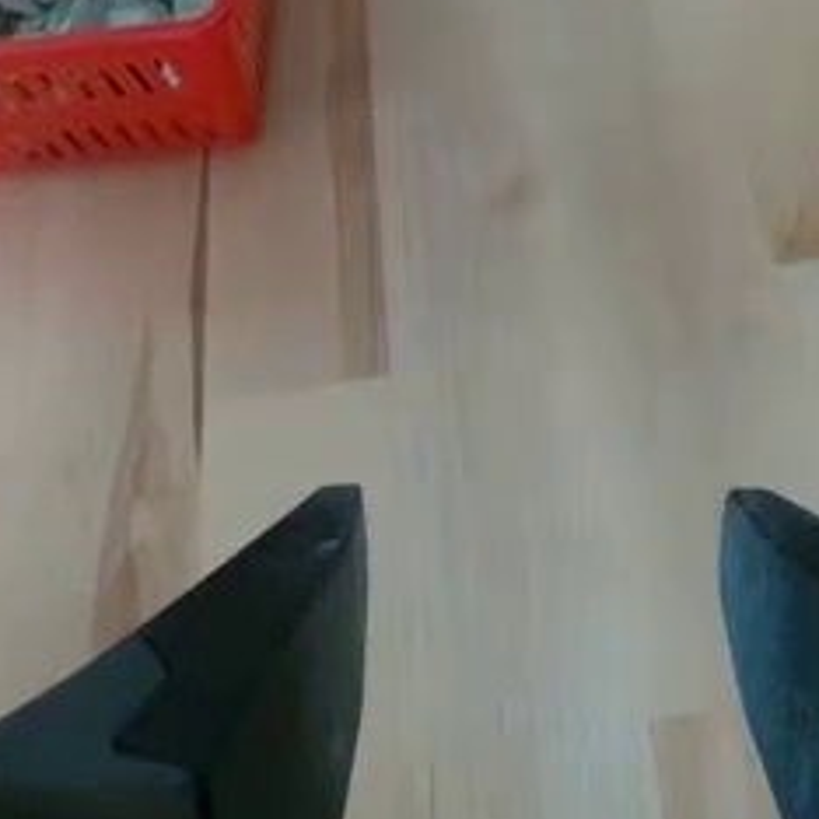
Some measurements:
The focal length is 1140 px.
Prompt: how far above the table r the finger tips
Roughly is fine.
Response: Approximately 12 cm

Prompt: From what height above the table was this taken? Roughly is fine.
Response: Approximately 22 cm

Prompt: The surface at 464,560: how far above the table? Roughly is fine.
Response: Approximately 0 cm

